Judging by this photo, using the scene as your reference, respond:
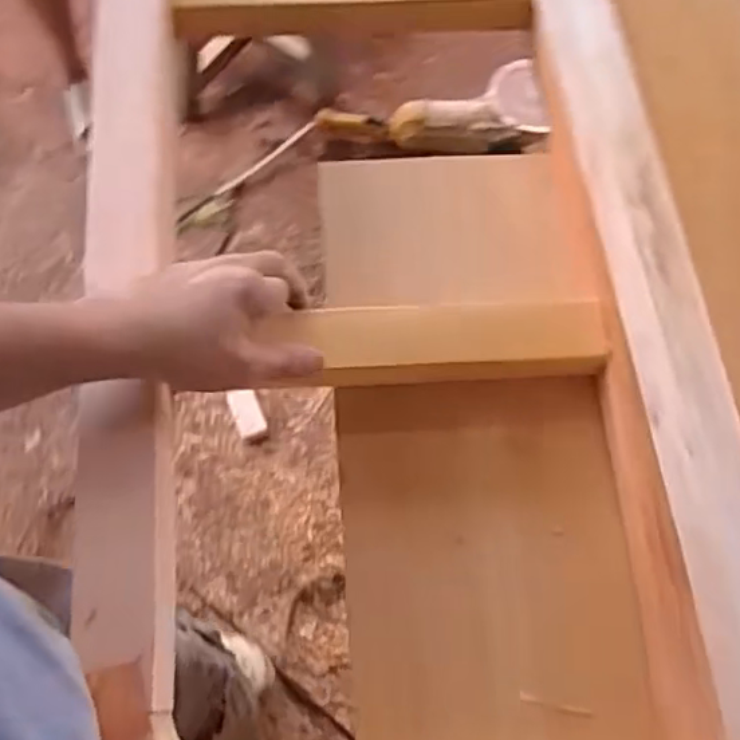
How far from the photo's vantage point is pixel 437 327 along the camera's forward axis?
612 millimetres

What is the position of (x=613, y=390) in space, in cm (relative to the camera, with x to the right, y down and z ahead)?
(18.3, 1.6, 61.1)

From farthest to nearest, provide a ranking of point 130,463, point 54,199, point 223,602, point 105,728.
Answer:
point 54,199 > point 223,602 > point 130,463 > point 105,728

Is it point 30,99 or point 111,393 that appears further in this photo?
point 30,99

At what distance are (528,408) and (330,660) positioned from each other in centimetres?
87.0

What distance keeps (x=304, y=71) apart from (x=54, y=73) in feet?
1.870

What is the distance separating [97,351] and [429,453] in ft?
0.859

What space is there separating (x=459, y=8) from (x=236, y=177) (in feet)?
3.148

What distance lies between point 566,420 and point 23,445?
1125mm

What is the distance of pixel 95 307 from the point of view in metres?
0.492

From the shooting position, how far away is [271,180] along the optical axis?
5.625ft

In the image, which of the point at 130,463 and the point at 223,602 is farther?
the point at 223,602

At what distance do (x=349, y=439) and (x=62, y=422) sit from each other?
1.020 meters

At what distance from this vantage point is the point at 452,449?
62.3 cm

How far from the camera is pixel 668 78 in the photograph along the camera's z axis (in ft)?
2.367

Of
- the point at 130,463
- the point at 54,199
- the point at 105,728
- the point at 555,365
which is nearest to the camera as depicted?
the point at 105,728

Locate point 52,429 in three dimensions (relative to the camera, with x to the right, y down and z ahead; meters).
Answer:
(-0.580, 0.109, 1.459)

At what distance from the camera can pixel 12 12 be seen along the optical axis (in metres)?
1.772

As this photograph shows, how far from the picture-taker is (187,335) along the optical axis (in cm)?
50.7

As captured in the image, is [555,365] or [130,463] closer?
[130,463]

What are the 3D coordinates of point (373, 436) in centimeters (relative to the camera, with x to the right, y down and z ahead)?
(0.3, 5.1, 61.8)

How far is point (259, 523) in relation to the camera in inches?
55.19

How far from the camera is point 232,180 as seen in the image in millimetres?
1641
